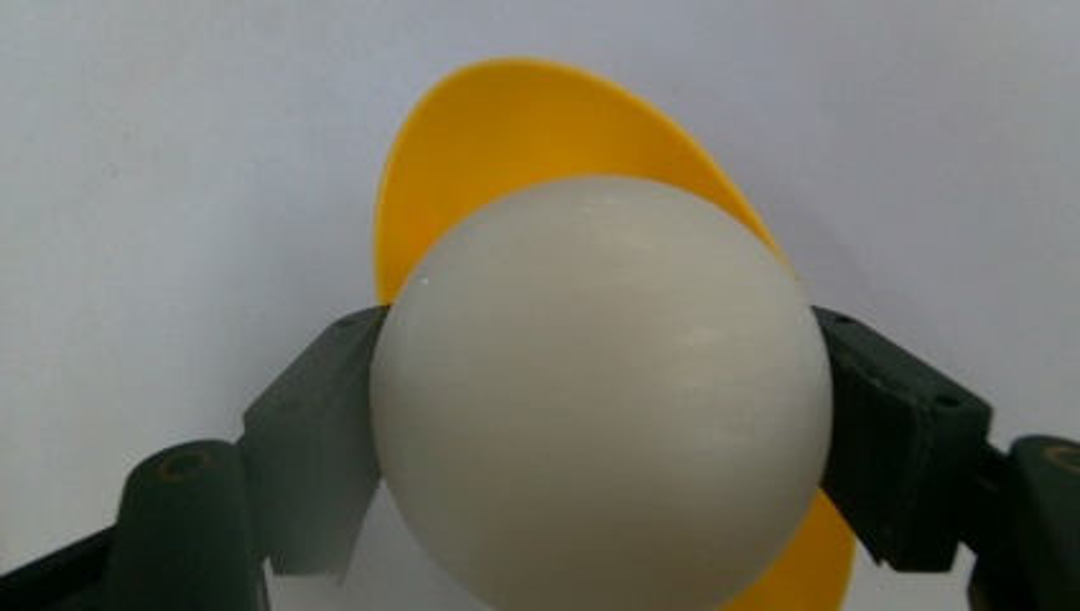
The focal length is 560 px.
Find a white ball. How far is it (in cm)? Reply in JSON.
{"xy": [602, 395], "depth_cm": 6.1}
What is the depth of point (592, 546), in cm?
6.2
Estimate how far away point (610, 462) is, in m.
0.061
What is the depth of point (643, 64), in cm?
17.2
